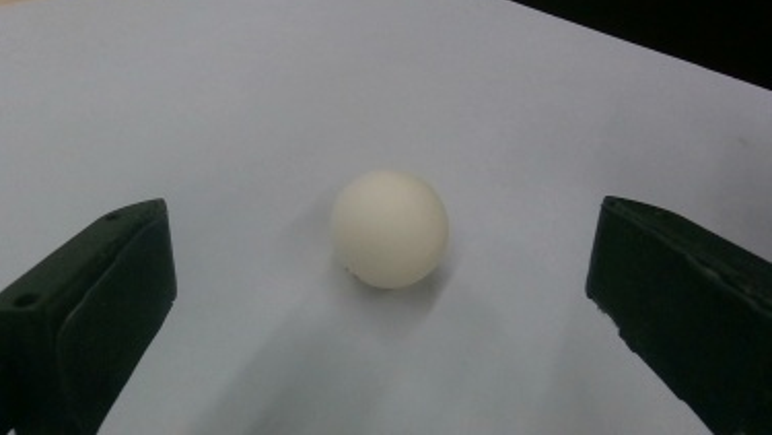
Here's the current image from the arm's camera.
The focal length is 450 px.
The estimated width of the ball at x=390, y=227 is 3.7 cm.
